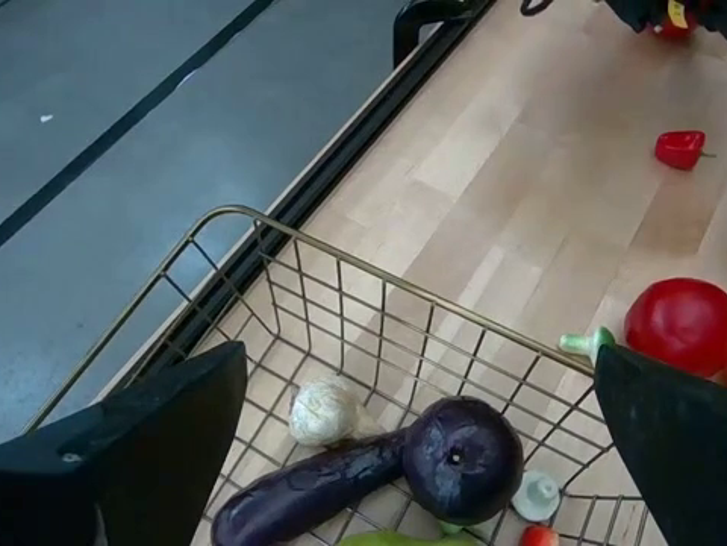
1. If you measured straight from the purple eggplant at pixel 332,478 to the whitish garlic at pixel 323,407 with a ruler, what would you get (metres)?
0.043
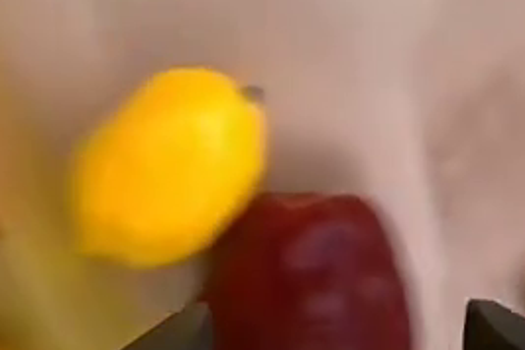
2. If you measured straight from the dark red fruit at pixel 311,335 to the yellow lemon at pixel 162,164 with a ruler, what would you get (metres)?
0.065
